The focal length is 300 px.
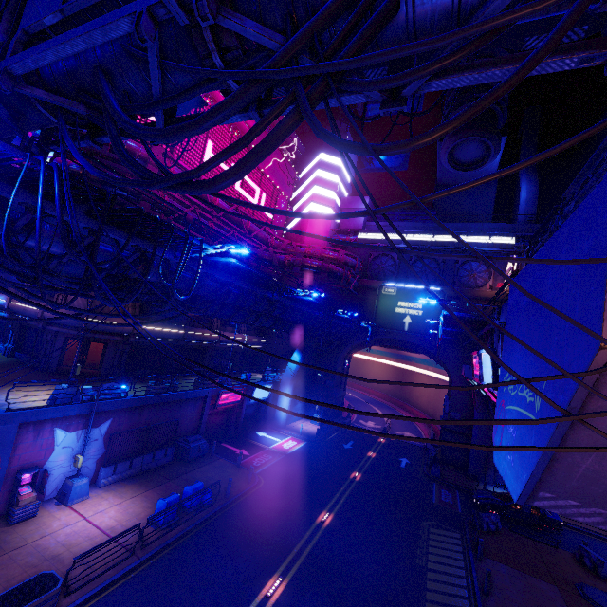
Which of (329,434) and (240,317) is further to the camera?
(329,434)

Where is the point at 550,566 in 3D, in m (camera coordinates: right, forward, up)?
(14.00, 17.20, -14.92)

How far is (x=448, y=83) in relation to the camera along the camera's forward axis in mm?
4250

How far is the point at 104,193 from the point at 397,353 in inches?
2406

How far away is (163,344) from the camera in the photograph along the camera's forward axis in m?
3.82

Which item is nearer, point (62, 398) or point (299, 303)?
point (62, 398)

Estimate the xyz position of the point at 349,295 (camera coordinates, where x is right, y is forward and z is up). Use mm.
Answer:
(5973, 39406, 1047)

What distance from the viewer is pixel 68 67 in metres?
5.91

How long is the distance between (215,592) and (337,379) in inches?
1122

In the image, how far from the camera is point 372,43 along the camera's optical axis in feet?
12.1

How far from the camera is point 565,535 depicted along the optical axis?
70.7 feet

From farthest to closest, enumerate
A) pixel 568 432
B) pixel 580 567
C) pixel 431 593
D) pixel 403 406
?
pixel 403 406, pixel 580 567, pixel 431 593, pixel 568 432

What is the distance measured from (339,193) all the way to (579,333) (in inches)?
1683

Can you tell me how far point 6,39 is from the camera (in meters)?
6.28

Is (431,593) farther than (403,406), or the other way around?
(403,406)

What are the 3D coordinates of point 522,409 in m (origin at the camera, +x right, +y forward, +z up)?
(5.33, 7.40, -2.58)

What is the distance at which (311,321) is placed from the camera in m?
25.5

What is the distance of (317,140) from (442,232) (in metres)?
22.1

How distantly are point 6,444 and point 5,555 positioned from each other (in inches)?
160

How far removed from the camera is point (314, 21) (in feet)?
12.0

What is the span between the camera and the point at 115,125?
18.0 ft

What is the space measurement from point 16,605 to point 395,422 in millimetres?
45087

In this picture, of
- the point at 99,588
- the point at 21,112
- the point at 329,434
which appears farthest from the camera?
the point at 329,434
